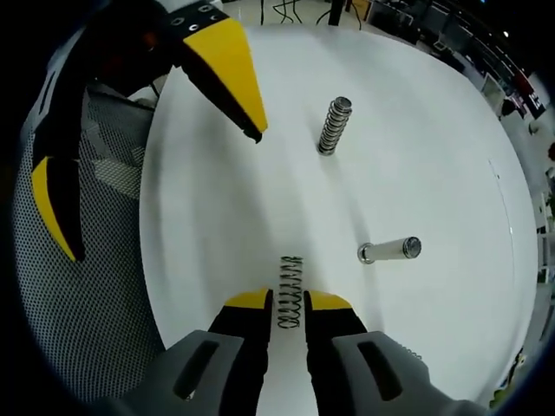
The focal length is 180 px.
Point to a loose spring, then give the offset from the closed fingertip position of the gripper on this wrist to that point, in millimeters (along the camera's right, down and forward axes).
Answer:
[290,292], offset (1, -3, -2)

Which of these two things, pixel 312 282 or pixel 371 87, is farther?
pixel 371 87

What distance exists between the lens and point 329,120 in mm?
116

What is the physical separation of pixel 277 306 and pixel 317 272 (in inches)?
1.52

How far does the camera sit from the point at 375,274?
0.421ft

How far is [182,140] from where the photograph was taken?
15.8 cm

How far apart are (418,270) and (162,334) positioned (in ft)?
0.779

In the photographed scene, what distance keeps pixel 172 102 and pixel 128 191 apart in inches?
4.99

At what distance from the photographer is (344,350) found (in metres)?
0.048

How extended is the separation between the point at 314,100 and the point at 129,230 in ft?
0.793

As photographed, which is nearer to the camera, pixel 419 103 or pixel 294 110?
pixel 294 110

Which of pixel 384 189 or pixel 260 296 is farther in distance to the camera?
pixel 384 189

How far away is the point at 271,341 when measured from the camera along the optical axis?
11.3cm

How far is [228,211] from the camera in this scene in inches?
5.49

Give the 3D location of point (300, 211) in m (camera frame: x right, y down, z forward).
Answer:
(0.012, 0.000, 0.141)

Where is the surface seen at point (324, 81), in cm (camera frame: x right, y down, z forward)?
(5.1, -16.5, 18.8)

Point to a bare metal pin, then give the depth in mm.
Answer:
(389,250), 92 mm

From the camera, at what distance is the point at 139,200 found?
0.155m

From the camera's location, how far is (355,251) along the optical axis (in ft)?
0.437
